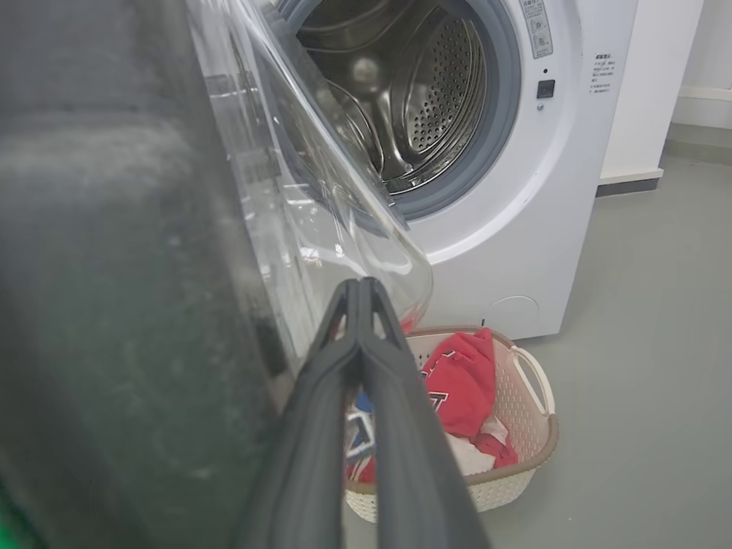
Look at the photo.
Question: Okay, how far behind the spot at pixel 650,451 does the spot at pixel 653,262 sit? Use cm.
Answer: 36.3 cm

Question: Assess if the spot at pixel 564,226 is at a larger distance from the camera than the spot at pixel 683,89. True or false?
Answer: false

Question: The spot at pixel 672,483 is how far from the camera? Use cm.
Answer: 51.7 cm

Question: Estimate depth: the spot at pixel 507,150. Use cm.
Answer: 53.2 cm

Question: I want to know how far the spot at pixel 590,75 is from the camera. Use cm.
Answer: 45.9 cm

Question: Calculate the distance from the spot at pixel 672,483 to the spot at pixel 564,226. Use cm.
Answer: 40.8 cm

